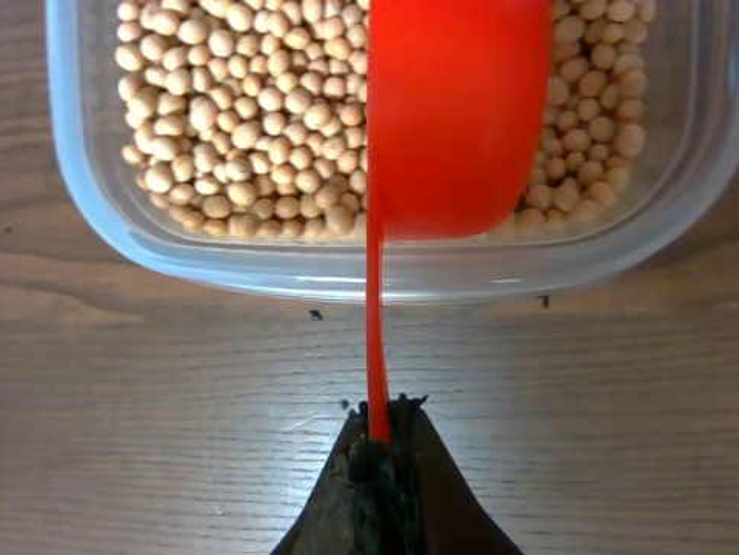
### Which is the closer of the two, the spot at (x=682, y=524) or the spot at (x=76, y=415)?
The spot at (x=682, y=524)

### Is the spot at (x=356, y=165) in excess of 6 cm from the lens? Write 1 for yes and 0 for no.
1

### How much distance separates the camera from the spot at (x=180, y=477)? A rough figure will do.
Approx. 21 cm

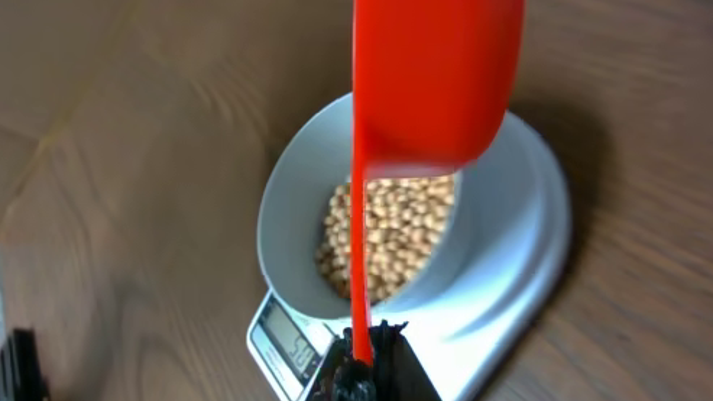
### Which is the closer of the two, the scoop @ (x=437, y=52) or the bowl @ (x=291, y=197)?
The scoop

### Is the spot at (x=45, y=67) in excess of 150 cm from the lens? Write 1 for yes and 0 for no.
0

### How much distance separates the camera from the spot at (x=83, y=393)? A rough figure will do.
Approx. 48 cm

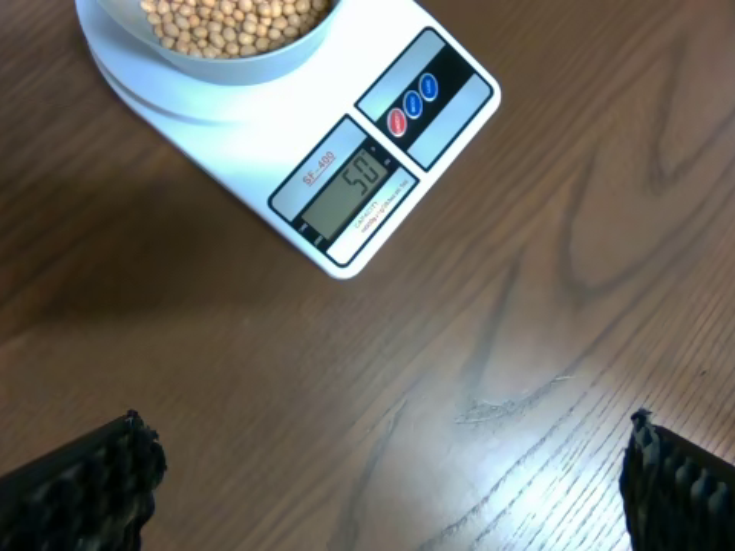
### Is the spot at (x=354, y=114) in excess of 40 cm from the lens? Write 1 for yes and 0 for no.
0

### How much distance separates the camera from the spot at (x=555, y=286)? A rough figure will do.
Approx. 30 cm

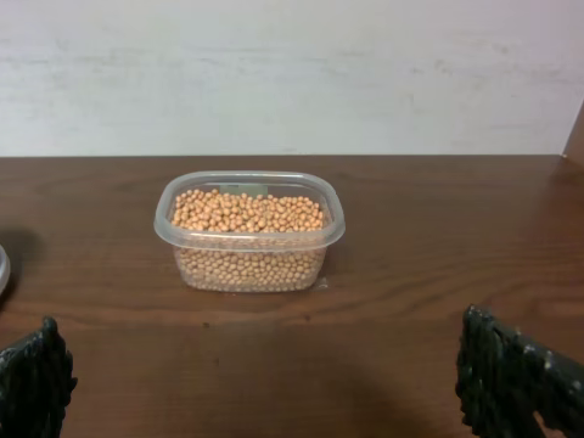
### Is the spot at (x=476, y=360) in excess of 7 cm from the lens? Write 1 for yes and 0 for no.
1

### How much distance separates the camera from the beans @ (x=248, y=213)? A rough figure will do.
Approx. 37 cm

